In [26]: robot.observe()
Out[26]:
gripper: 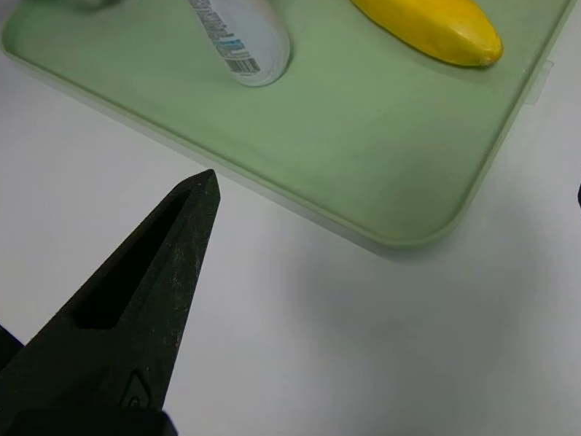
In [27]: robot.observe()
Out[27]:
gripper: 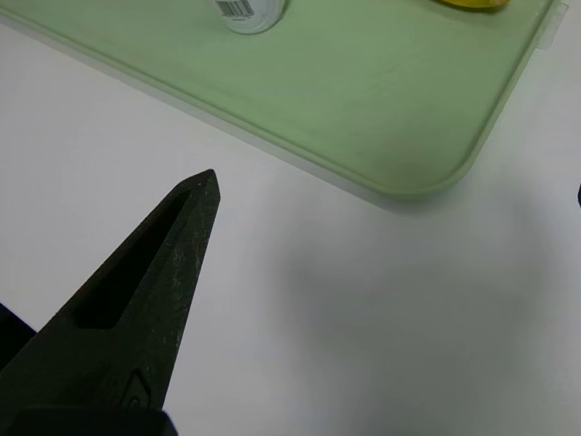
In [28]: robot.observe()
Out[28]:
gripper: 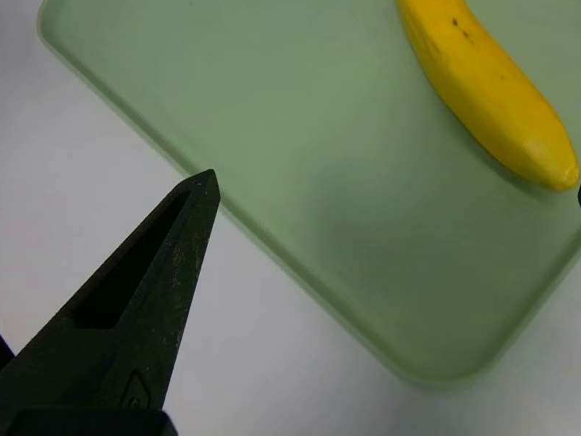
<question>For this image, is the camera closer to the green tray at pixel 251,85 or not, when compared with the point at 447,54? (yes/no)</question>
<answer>No</answer>
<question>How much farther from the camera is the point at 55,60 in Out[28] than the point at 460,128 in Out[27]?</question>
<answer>13.8 centimetres</answer>
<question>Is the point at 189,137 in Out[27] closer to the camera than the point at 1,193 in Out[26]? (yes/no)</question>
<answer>Yes</answer>
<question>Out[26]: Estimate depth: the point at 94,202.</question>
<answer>31.4 centimetres</answer>
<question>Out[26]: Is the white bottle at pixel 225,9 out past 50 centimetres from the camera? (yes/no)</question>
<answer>No</answer>
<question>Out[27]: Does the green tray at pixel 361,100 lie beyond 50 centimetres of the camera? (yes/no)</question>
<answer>No</answer>
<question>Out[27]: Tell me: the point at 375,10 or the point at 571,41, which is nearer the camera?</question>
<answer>The point at 571,41</answer>
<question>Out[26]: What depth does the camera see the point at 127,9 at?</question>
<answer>36.8 centimetres</answer>
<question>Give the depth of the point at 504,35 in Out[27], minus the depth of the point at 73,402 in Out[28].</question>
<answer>16.2 centimetres</answer>
